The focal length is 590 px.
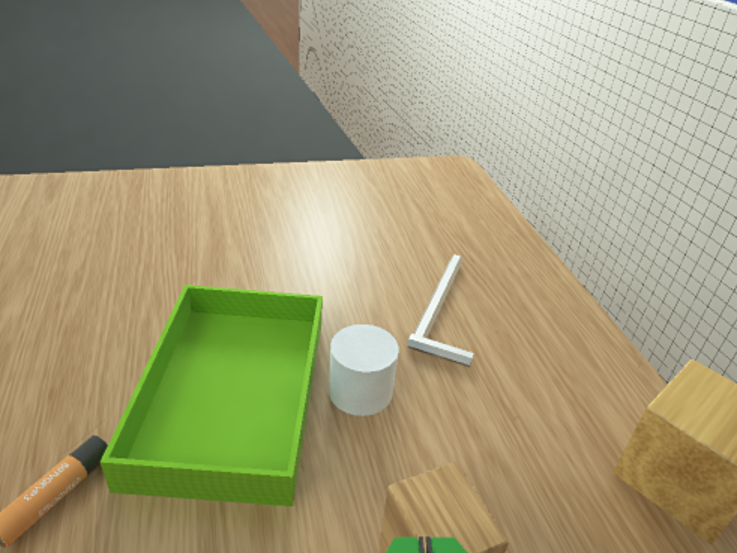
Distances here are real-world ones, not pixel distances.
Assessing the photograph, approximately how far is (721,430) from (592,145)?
1.625ft

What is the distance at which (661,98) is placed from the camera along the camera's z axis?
555mm

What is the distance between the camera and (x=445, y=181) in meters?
0.442

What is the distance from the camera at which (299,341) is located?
28.9cm

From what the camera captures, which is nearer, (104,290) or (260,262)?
(104,290)

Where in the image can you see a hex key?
(430, 317)

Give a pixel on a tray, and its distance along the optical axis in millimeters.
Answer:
(221, 400), 257 millimeters

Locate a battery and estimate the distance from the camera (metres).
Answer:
(47, 492), 0.210 metres

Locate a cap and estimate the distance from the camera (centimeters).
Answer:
[362, 368], 24.4 centimeters

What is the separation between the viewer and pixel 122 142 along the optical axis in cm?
45.5

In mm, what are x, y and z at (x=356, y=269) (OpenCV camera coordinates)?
(-7, -4, 345)

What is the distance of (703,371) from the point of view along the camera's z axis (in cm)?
23.7

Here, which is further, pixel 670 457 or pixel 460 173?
pixel 460 173

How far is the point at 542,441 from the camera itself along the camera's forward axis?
25.5cm

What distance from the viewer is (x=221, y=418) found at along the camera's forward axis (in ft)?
0.816

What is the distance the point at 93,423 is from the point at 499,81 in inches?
27.60

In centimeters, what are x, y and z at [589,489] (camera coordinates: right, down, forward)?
(8.8, 8.5, 23.8)

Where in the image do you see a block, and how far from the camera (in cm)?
(442, 513), 18.4 cm

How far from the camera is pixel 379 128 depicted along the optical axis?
122.7 cm

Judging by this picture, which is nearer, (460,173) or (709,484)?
(709,484)

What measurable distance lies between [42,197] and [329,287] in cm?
20.3

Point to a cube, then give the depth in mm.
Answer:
[695,450], 211 mm

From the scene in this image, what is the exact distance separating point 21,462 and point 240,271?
0.469 feet
